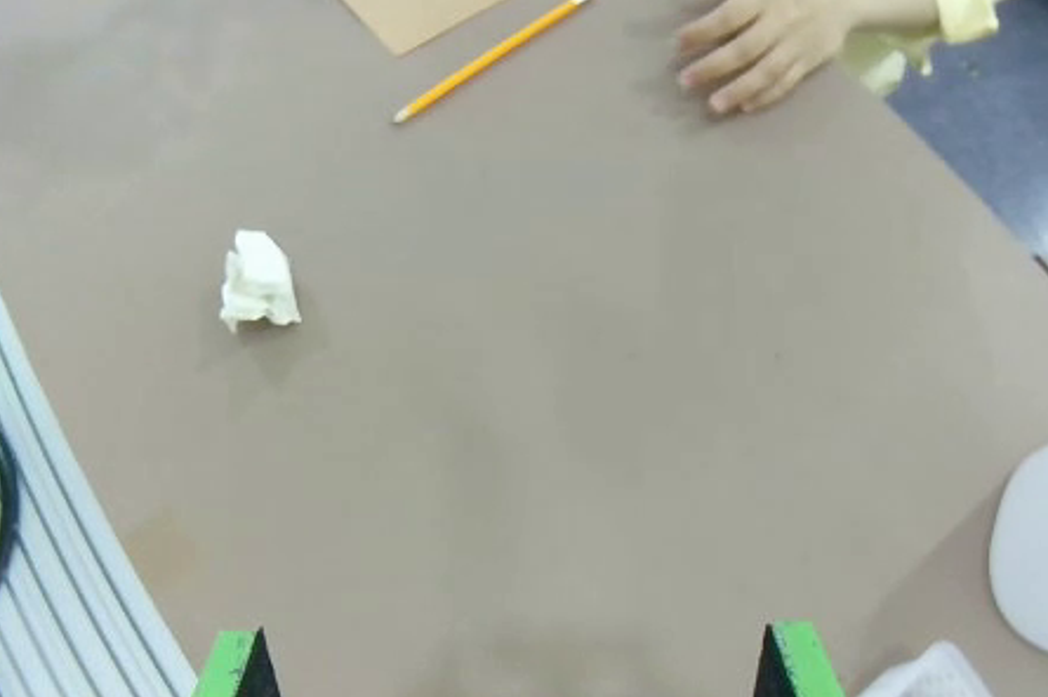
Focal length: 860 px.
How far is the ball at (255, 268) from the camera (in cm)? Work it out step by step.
Real span ≈ 5.4 cm
Opposite edges: (252, 232), (260, 321)
Span in pixels = √((260 - 252)² + (321 - 232)²) = 89 px
Depth = focal length × real span / span in pixels = 860 × 5.4 / 89 = 52.2 cm
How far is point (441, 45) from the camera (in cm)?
58.0
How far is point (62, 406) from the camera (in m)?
0.50
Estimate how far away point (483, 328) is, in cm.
51.2
